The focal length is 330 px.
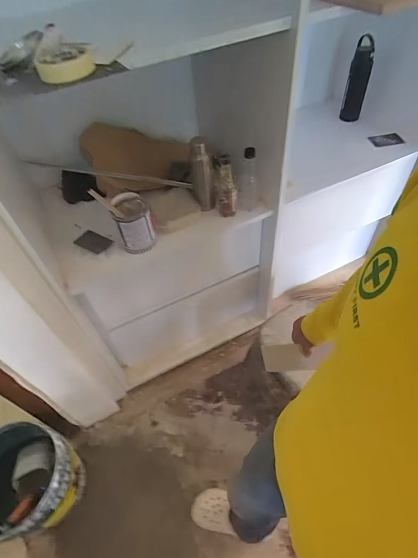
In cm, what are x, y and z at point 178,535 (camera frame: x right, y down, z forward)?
(-10.5, 87.3, 111.4)

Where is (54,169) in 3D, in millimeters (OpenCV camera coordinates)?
(-532, -377, 1125)

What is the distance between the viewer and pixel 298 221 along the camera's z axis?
50.37 inches

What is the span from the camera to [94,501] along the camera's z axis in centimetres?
115.9

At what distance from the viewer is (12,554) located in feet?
3.66

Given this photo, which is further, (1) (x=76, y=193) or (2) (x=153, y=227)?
(1) (x=76, y=193)

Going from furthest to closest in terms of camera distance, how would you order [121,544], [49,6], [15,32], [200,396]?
[200,396], [121,544], [15,32], [49,6]

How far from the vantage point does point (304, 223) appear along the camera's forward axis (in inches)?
51.63

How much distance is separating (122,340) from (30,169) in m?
0.70

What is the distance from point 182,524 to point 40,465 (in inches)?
20.92

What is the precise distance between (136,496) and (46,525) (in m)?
0.29

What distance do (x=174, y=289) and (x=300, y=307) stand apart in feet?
1.52

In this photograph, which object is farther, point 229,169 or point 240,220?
point 240,220

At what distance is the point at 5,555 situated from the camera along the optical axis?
1118 millimetres

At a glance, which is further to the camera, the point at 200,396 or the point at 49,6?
the point at 200,396

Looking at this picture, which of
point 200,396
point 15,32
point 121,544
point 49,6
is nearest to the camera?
point 49,6

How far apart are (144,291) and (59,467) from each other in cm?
60.5

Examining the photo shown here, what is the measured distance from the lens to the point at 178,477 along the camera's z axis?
4.055ft

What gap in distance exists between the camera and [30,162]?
3.608 ft

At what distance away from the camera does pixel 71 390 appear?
1.15 m

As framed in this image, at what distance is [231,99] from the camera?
3.018 ft

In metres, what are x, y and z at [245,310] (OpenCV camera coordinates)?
(0.171, 0.149, 1.532)

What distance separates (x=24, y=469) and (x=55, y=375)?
363 millimetres
